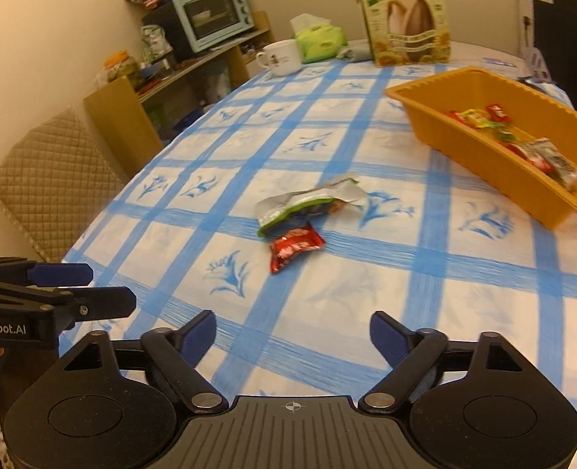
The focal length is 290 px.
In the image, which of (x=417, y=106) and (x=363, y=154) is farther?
(x=363, y=154)

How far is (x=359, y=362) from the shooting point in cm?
19.3

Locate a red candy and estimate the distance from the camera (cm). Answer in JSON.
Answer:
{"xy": [295, 246], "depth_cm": 26.1}

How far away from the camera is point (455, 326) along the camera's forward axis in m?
0.187

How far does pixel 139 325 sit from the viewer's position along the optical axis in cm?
26.5

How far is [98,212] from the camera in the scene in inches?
37.37

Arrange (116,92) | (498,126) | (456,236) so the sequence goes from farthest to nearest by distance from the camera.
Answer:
(116,92) → (498,126) → (456,236)

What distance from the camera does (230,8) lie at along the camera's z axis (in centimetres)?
112.7

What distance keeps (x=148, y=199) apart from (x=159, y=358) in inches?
16.18

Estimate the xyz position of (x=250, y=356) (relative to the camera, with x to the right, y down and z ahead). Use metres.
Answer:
(-0.030, 0.095, 0.217)

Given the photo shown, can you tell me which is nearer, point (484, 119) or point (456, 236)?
point (456, 236)

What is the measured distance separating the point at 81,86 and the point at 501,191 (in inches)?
55.36

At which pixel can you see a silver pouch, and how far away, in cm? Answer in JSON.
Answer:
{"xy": [307, 204], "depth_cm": 28.1}

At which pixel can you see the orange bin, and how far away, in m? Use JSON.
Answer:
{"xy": [487, 157], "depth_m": 0.239}

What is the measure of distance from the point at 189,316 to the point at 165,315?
0.031m

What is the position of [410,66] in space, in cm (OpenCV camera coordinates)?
(27.5, -38.4, 55.3)

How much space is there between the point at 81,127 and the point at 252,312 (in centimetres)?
104.7

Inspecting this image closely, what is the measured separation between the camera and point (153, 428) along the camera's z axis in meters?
0.044

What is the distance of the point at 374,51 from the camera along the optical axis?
553mm

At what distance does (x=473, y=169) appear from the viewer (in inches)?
10.99
